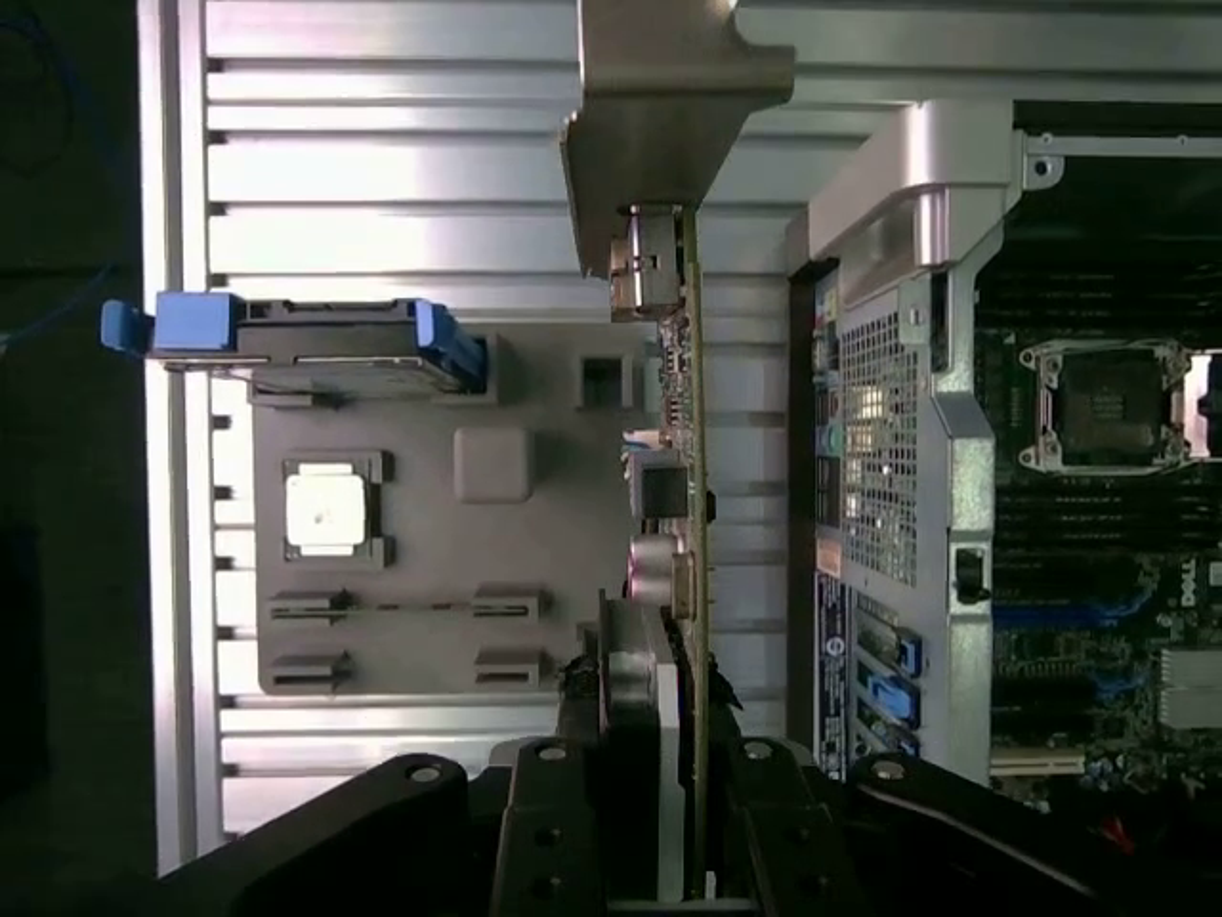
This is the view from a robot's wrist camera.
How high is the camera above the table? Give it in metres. 0.429
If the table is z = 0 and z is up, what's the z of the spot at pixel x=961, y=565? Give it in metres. 0.167
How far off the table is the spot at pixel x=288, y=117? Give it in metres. 0.000
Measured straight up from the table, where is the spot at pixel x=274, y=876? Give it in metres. 0.351
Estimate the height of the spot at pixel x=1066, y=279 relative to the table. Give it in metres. 0.021
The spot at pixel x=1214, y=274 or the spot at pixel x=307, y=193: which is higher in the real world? spot at pixel x=1214, y=274
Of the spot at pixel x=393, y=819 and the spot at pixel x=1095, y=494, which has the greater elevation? spot at pixel x=393, y=819
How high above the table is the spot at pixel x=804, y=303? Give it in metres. 0.019
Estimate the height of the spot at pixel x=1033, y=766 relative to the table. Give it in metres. 0.027
